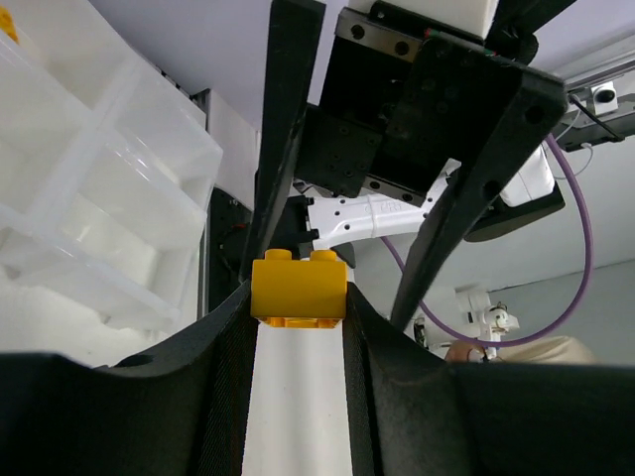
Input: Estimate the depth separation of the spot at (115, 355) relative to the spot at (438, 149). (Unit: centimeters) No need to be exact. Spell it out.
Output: twenty centimetres
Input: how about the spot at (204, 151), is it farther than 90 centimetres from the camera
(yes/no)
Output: no
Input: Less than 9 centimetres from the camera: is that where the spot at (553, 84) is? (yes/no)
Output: no
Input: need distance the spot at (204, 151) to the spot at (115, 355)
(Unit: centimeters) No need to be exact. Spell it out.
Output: twenty-six centimetres
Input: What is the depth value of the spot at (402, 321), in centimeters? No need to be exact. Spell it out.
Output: seventeen centimetres
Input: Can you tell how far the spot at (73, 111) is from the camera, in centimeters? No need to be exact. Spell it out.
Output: thirty-two centimetres
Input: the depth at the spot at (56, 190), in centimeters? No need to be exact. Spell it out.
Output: twenty-eight centimetres
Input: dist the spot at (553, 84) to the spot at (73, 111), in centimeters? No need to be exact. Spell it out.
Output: thirty-four centimetres
